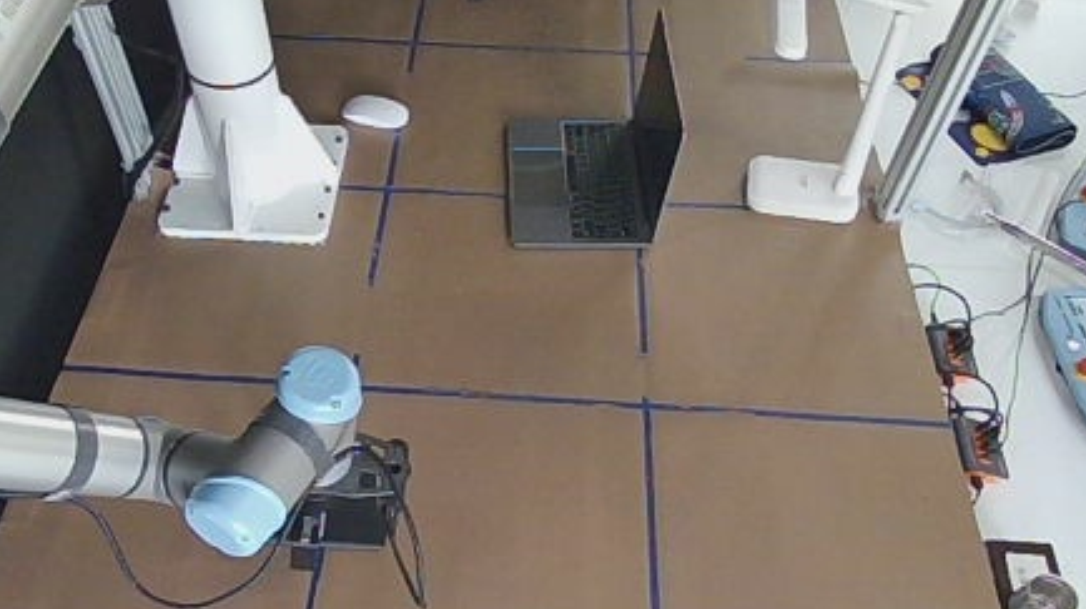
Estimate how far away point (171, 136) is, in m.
1.420
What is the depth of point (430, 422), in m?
1.222
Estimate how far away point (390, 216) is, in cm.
144.3
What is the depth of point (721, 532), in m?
1.129
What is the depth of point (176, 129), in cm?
141.4
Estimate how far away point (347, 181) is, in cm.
148.5
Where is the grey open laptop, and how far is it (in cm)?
(588, 184), 147.4 cm
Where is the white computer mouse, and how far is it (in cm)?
(377, 111), 156.3 cm
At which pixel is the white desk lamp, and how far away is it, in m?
(788, 186), 1.454 m
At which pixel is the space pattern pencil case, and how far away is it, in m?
(1001, 111), 1.727 m
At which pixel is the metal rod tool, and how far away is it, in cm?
(1034, 239), 155.5 cm
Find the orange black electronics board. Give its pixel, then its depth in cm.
(976, 437), 129.0 cm
